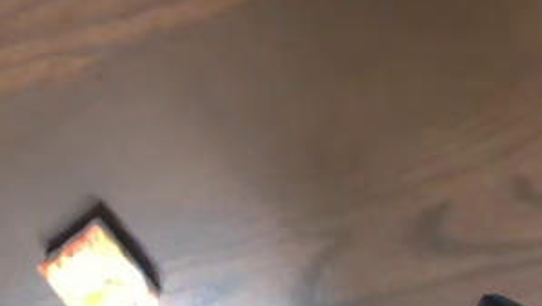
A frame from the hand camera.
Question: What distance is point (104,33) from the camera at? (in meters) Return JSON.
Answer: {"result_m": 0.410}

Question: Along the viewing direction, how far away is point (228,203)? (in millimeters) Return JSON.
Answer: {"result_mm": 427}

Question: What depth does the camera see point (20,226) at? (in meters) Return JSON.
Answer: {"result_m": 0.403}

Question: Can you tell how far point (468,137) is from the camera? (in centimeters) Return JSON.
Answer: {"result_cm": 45.4}

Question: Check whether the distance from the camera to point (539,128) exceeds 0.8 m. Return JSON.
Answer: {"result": false}

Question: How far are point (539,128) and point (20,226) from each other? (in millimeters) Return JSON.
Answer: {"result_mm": 378}

